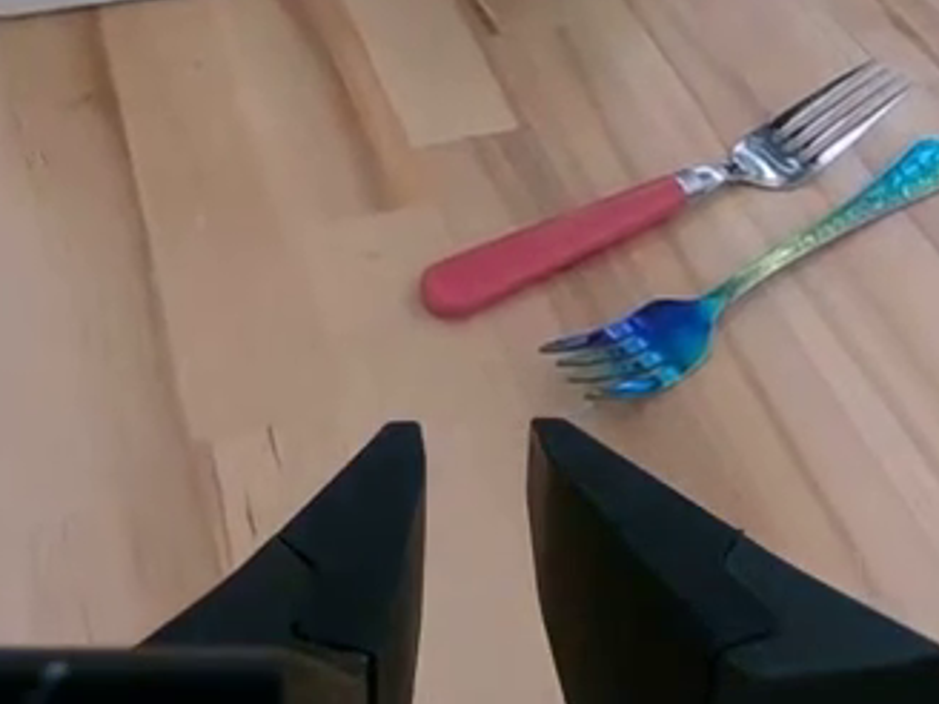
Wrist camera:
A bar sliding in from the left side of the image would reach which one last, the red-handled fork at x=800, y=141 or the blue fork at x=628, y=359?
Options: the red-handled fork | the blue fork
the red-handled fork
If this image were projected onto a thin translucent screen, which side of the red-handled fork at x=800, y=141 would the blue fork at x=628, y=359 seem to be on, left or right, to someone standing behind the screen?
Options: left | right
right
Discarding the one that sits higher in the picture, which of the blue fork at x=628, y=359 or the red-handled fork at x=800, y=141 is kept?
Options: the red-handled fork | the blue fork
the blue fork
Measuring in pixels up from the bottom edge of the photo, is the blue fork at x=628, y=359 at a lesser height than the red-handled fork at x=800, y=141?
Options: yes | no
yes
